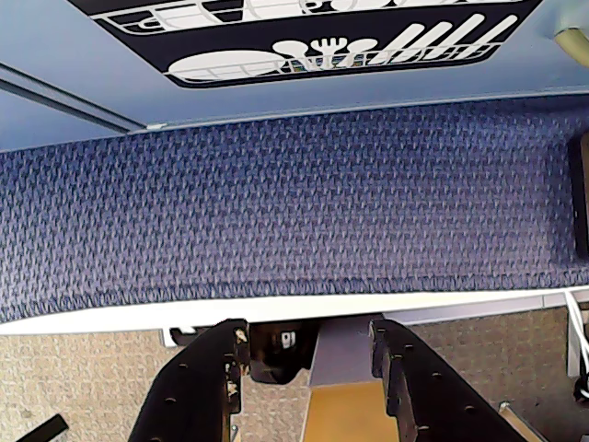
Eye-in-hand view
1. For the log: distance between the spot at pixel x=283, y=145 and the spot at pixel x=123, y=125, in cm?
~9.6 cm.
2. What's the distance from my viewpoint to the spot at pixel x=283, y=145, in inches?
~14.5 in.
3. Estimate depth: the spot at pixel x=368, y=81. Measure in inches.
~12.0 in.
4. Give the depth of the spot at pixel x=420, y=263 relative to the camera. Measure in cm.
~37.3 cm.
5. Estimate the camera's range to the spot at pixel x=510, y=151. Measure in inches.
~14.4 in.
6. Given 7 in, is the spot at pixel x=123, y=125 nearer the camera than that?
No.
